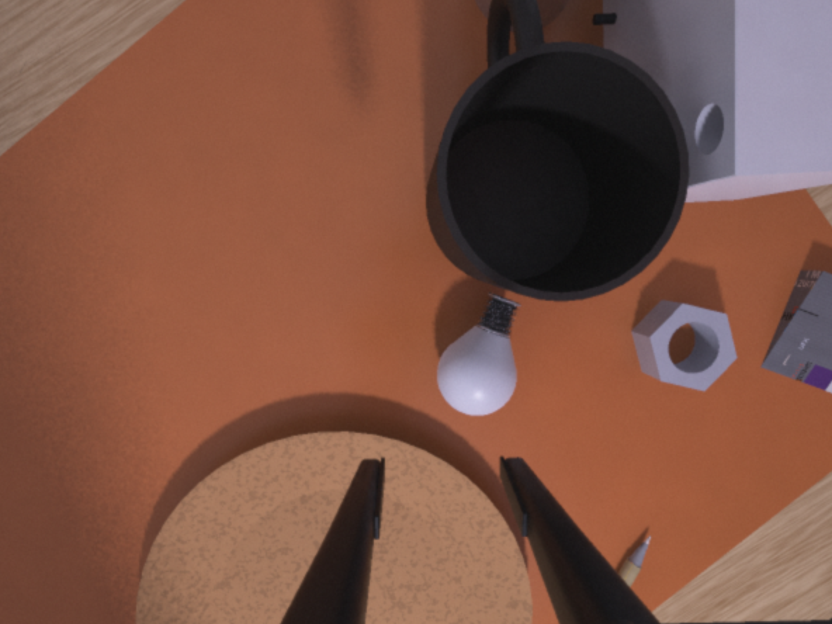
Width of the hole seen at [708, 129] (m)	0.016
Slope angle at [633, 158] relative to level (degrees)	90
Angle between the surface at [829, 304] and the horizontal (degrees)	15
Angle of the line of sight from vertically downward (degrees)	6
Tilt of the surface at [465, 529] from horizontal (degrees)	21
